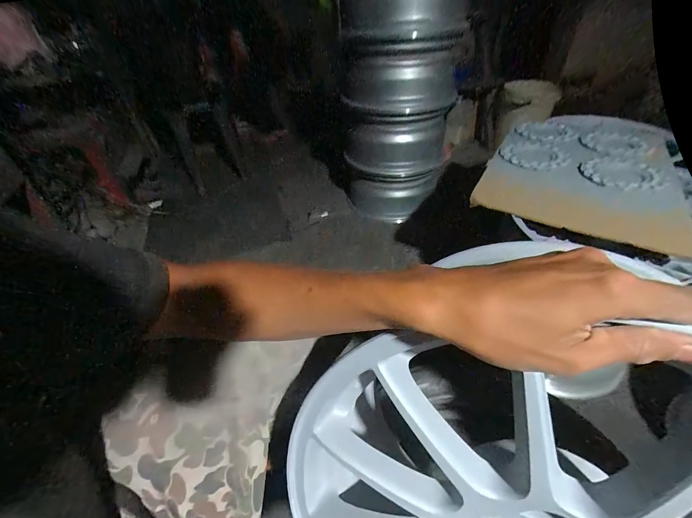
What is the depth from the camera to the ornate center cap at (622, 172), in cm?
69.7
